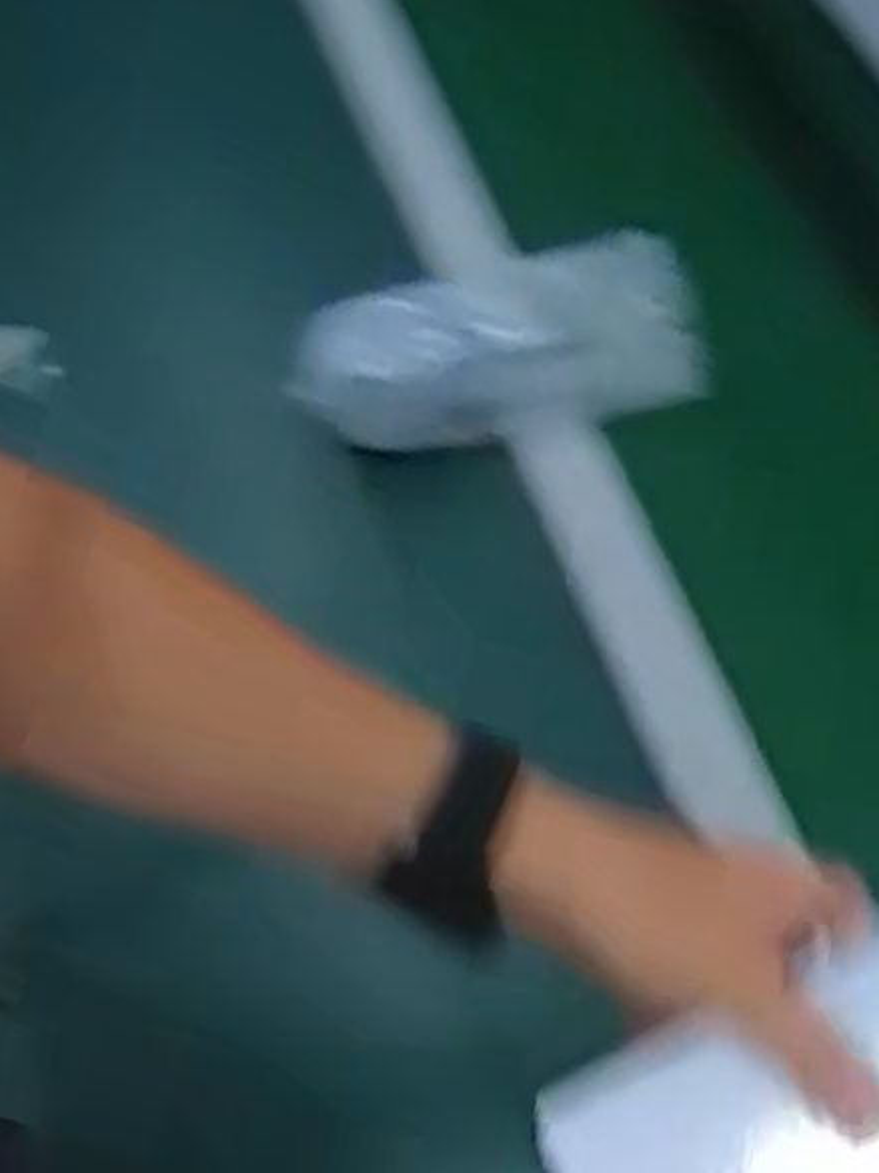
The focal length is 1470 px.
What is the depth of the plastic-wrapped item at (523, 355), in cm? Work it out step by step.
Endpoints: (293, 400), (698, 304)
Real size ≈ 22.7 cm
Size in the image = √((698 − 293)² + (400 − 304)²) = 416 px
Depth = focal length × real size / size in the image = 1470 × 22.7 / 416 = 80.2 cm
